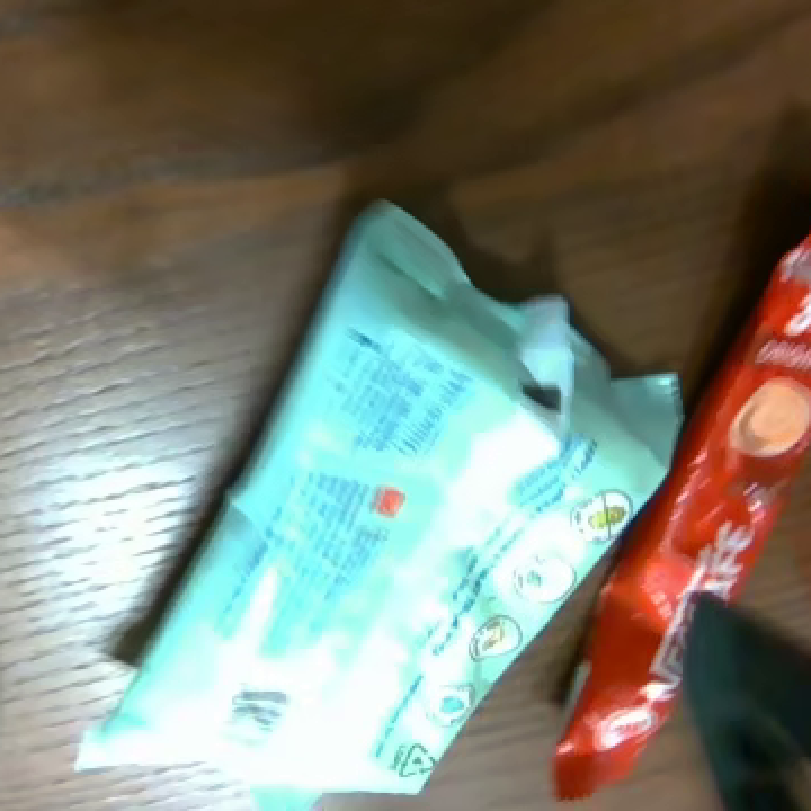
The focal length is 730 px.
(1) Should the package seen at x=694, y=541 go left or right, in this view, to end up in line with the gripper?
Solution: Left.
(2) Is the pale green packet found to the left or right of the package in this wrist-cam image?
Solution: Left.
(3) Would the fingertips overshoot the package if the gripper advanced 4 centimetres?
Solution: Nope.
